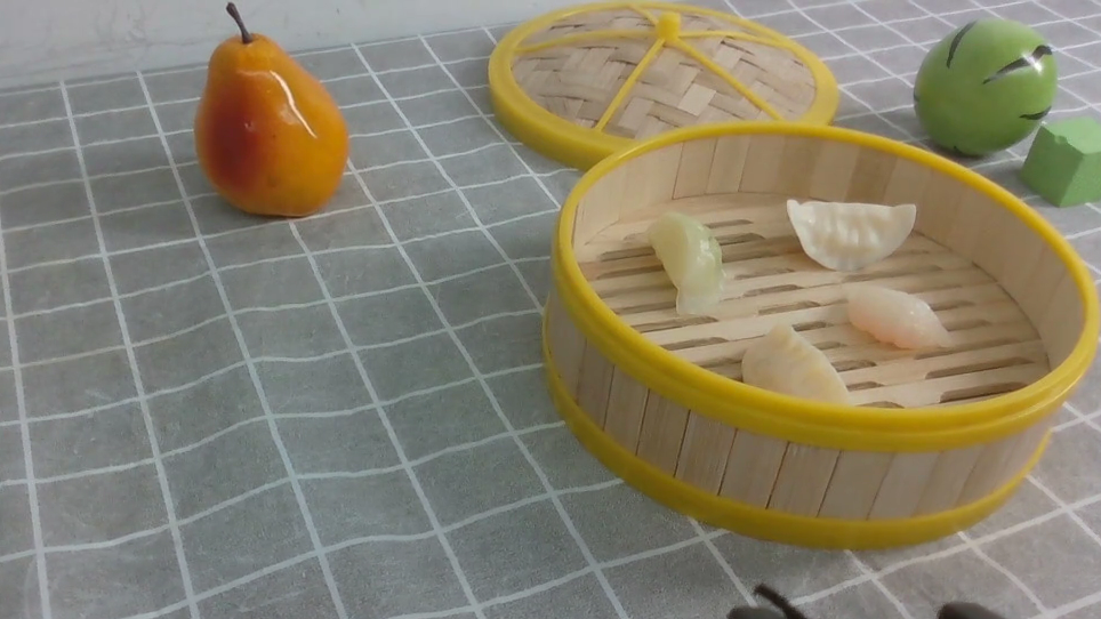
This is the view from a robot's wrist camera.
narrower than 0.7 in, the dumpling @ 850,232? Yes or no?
no
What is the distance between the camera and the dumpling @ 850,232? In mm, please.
Close to 476 mm.
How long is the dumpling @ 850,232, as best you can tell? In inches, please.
Somewhere around 1.9 in.
